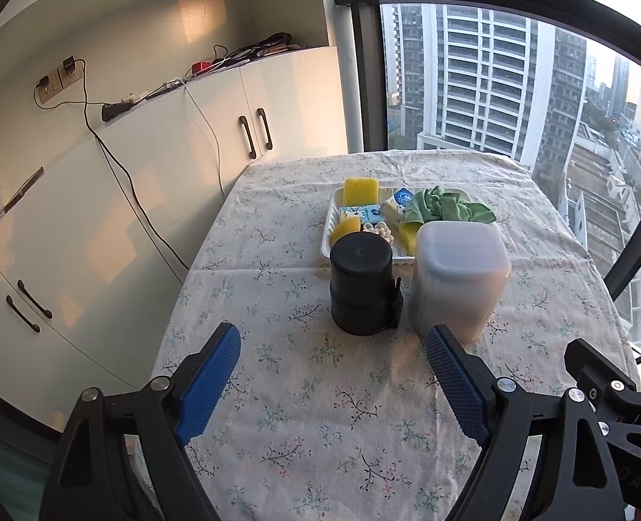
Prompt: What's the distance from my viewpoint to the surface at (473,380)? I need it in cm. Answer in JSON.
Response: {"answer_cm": 7.6}

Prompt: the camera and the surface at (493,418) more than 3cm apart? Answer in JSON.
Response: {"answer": true}

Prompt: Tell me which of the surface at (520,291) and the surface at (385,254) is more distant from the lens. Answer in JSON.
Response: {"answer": "surface at (520,291)"}

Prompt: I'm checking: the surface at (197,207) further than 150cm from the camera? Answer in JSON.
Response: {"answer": false}

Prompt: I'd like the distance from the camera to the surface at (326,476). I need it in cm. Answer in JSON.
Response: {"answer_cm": 23.1}

